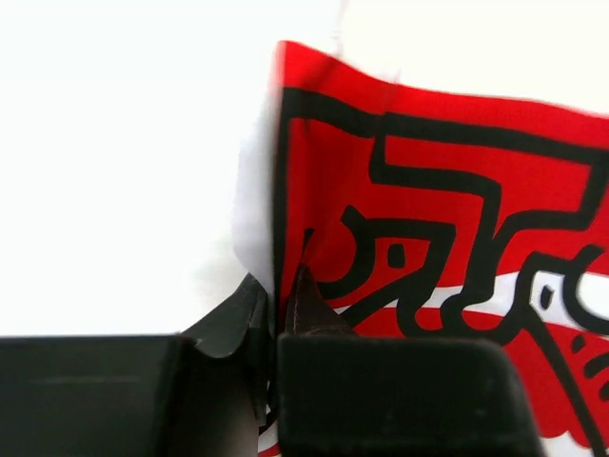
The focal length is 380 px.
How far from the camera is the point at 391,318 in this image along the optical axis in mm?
153

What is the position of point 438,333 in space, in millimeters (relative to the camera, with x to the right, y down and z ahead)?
(58, 42, 154)

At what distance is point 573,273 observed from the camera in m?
0.146

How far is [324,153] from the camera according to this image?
0.450 feet

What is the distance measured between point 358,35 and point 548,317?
0.456ft

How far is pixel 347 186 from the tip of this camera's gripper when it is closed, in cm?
4.3

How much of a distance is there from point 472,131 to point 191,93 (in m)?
0.120

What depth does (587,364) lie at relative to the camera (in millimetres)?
154

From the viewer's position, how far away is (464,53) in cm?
14.8

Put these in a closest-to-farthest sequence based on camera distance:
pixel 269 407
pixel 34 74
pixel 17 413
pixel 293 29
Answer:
1. pixel 17 413
2. pixel 269 407
3. pixel 293 29
4. pixel 34 74

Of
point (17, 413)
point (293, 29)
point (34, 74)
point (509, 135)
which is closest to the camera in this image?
point (17, 413)

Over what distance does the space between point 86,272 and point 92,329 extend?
0.118 ft

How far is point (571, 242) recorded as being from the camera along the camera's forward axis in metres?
0.143

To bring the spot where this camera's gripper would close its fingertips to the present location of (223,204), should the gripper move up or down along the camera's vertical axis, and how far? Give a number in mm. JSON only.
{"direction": "up", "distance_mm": 30}

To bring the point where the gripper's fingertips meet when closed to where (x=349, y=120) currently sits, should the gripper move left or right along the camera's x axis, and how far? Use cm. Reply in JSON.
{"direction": "right", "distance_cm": 2.4}

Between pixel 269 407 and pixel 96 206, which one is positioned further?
pixel 96 206

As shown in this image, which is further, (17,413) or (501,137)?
(501,137)

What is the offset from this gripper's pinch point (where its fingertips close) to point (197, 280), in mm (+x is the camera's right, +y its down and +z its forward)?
(-47, 9, 47)

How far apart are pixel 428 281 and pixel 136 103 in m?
0.154

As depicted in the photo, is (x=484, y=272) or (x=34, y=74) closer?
(x=484, y=272)

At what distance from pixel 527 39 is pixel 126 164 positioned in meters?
0.184

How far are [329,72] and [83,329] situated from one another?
198 mm

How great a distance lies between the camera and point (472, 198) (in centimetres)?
14.2

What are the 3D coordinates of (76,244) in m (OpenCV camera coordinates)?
(-0.121, 0.007, 0.203)

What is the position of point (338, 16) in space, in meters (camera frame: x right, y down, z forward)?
(0.017, -0.088, 0.152)

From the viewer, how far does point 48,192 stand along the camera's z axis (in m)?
0.196

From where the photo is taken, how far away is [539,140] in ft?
0.444
